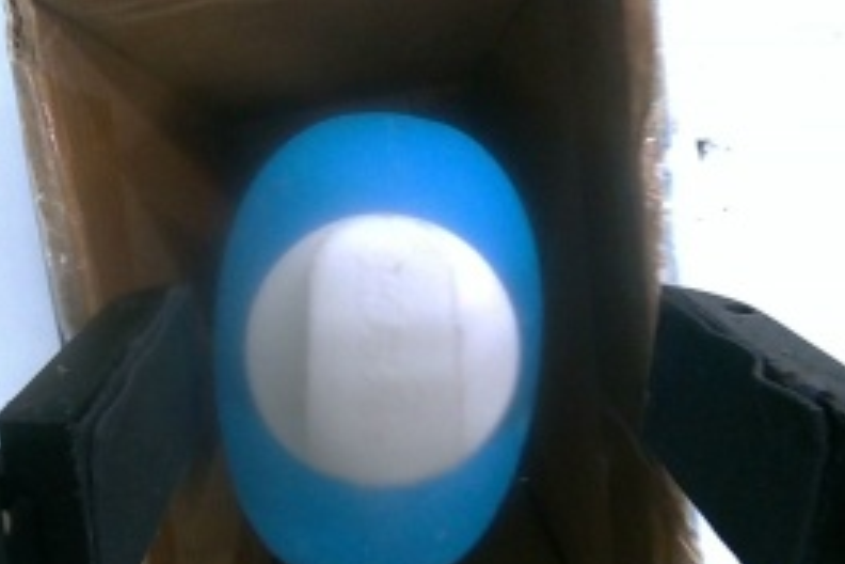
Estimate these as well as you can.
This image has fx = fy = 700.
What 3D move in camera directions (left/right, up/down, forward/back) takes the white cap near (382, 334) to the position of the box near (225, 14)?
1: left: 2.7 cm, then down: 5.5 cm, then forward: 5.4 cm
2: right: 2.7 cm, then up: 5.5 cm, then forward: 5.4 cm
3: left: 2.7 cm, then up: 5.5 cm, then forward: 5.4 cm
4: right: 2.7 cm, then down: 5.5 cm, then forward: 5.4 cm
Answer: 3
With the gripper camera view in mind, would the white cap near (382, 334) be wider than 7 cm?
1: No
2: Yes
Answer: 1
